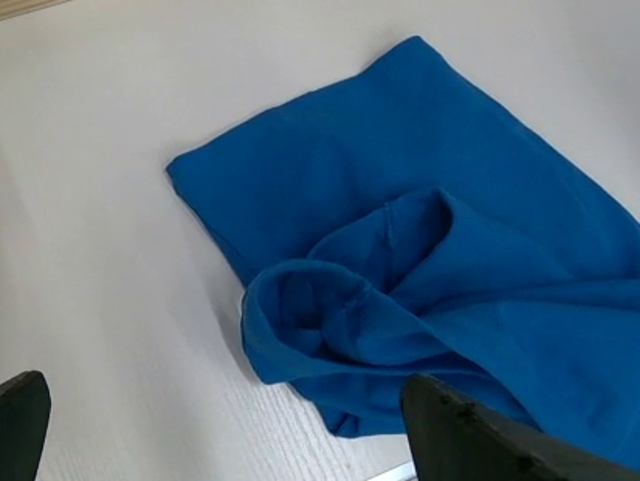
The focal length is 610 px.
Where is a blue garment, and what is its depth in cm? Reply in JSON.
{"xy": [406, 235], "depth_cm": 34.9}
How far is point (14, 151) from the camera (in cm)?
36.0
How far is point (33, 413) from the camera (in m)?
0.140
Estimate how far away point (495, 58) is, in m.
0.401
